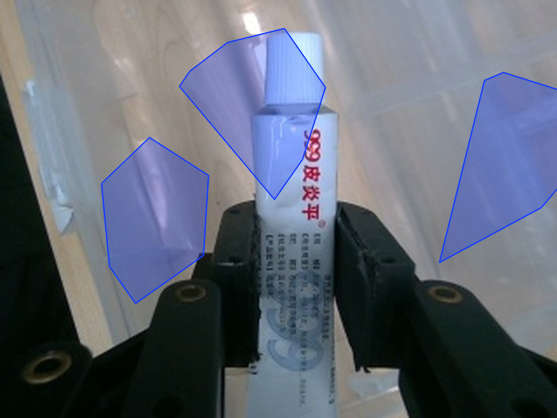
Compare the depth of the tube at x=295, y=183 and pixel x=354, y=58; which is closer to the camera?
tube at x=295, y=183
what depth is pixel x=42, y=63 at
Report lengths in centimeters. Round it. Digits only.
27
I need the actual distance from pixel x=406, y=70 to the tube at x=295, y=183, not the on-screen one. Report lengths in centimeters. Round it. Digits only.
23
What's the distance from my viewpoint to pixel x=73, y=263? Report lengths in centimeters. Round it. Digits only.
26
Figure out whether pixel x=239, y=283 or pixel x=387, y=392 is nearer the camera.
pixel x=239, y=283
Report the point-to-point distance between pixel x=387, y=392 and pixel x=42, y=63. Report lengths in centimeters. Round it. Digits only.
34
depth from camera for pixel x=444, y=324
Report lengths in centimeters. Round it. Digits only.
6
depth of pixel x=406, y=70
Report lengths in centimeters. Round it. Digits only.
28
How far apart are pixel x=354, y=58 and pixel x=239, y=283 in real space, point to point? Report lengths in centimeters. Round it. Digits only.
25
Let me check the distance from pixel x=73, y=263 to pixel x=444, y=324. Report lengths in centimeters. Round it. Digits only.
26
